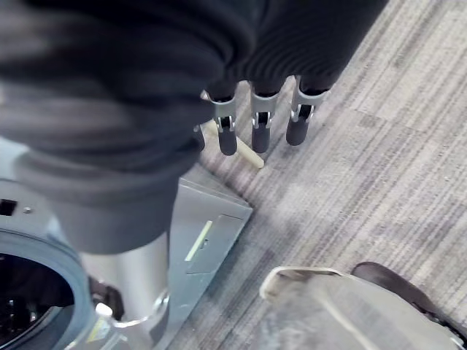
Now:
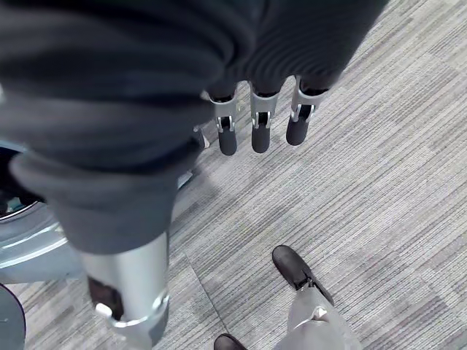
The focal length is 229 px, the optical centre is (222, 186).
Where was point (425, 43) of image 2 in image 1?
out of view
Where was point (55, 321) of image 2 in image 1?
out of view
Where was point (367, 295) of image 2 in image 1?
out of view
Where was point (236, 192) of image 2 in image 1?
[333, 221]
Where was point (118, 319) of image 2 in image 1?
on the gripper
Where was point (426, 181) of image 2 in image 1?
out of view
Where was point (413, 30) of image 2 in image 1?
out of view
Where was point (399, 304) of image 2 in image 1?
out of view
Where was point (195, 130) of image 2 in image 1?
on the gripper
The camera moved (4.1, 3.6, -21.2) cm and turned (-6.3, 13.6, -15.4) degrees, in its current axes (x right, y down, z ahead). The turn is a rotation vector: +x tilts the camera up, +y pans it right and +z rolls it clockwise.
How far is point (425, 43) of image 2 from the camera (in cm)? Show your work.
Same point in image 1: out of view, so can't triangulate
Estimated depth ≈ 63.6 cm
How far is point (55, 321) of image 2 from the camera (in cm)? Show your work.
Same point in image 1: out of view, so can't triangulate
Estimated depth ≈ 69.3 cm
